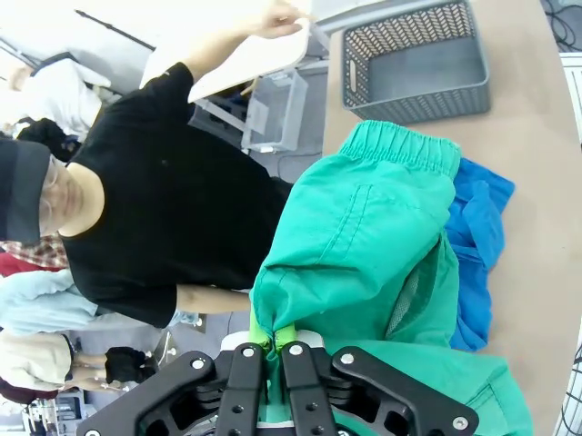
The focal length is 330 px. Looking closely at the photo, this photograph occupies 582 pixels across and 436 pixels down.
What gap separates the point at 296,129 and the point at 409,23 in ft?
4.740

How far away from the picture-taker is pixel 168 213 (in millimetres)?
622

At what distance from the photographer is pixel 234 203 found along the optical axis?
0.753 m

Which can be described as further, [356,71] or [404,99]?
[356,71]

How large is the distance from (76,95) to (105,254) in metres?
2.587

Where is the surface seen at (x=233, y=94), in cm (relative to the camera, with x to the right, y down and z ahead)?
(-40.7, -90.9, 224.3)

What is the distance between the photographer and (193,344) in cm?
232.3

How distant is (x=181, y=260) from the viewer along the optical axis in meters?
0.657

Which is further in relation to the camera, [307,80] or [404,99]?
[307,80]

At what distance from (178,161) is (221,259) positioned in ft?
0.804

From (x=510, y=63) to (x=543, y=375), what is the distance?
2.053 ft

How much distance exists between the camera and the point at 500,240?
49.0cm

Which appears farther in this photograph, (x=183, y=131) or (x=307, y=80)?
(x=307, y=80)

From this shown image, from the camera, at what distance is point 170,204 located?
625 millimetres

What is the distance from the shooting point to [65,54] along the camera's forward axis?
219.7 cm

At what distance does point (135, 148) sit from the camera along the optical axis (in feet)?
1.895

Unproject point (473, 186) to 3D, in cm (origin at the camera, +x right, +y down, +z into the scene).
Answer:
(33.9, -6.2, 54.4)

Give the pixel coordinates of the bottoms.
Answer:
(364, 236)
